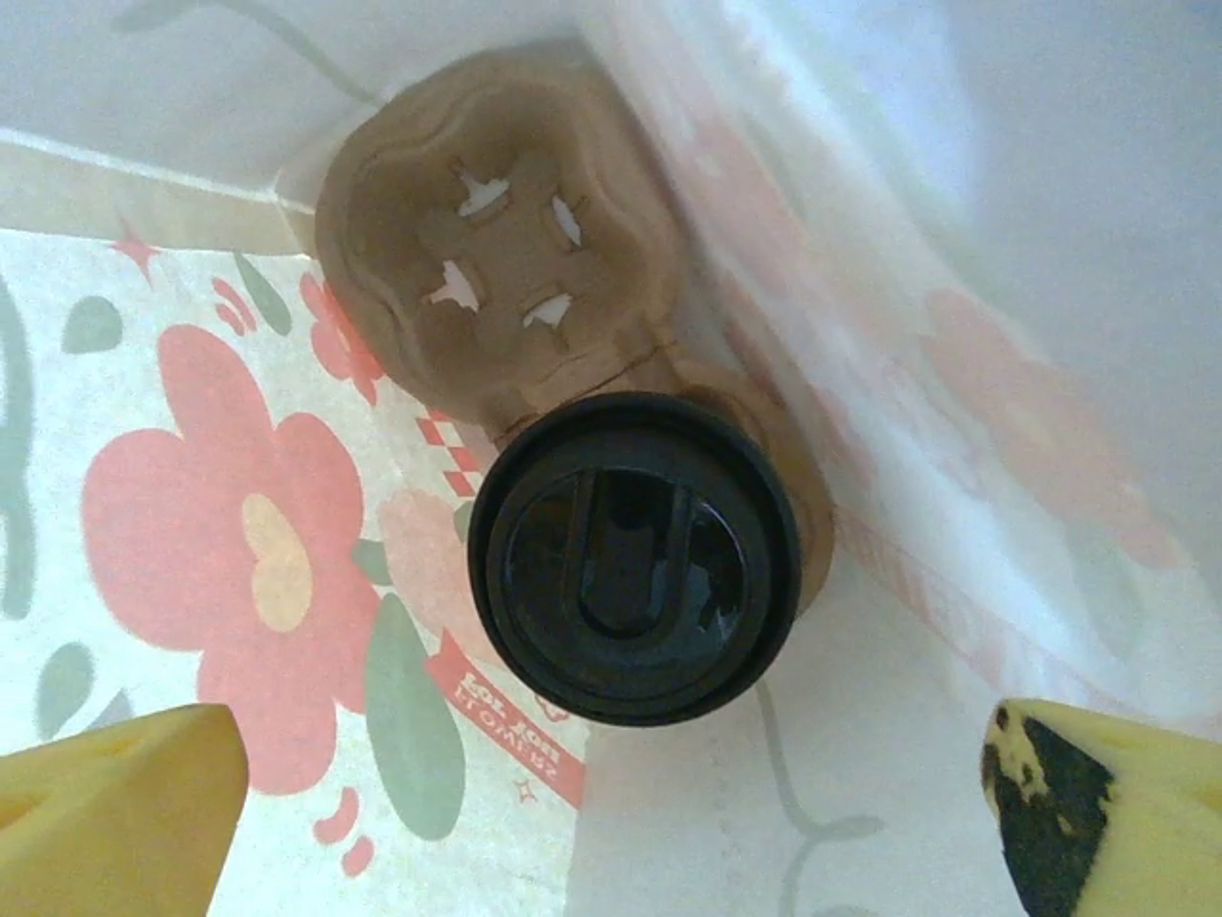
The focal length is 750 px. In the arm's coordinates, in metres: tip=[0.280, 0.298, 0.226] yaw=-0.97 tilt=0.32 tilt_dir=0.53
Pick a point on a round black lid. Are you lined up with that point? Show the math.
Round black lid: at (634, 554)
Spot straight below the gripper: (603, 549)
Offset right in the picture ≈ 0.008 m
Offset up in the picture ≈ -0.001 m
Picture right, in the arm's axes = (cos(yaw), sin(yaw)) = (cos(-0.97), sin(-0.97)) = (0.565, -0.825)
Picture up, in the arm's axes = (-sin(yaw), cos(yaw)) = (0.825, 0.565)
Move = offset right × picture right + offset up × picture up = 0.008 × (0.565, -0.825) + (-0.001) × (0.825, 0.565) = (0.004, -0.007) m
New position = tip + move = (0.280, 0.298) + (0.004, -0.007) = (0.284, 0.291) m
Length of the move = √(0.004² + (-0.007)²) = 0.008 m
Lined up (within 0.02 m)? 0.008 < 0.02, so yes
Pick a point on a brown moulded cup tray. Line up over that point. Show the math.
Brown moulded cup tray: at (497, 230)
Spot straight below the gripper: (603, 549)
Offset right in the picture ≈ -0.037 m
Offset up in the picture ≈ 0.095 m
Picture right, in the arm's axes = (cos(yaw), sin(yaw)) = (cos(-0.97), sin(-0.97)) = (0.565, -0.825)
Picture up, in the arm's axes = (-sin(yaw), cos(yaw)) = (0.825, 0.565)
Move = offset right × picture right + offset up × picture up = -0.037 × (0.565, -0.825) + 0.095 × (0.825, 0.565) = (0.057, 0.084) m
New position = tip + move = (0.280, 0.298) + (0.057, 0.084) = (0.337, 0.382) m
Length of the move = √(0.057² + 0.084²) = 0.102 m
Lined up already (within 0.02 m)? 0.102 ≥ 0.02, so no
